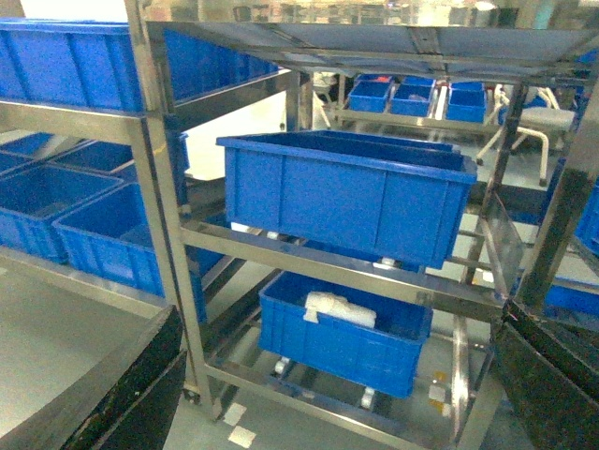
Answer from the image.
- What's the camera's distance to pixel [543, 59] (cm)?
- 58.8 cm
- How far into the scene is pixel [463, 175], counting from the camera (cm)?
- 57.5 cm
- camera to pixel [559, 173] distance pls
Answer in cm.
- 47.4 cm
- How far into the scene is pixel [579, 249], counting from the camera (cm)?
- 82.4 cm
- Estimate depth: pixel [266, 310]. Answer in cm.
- 97.7 cm
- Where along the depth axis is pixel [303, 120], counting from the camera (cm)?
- 132.4 cm
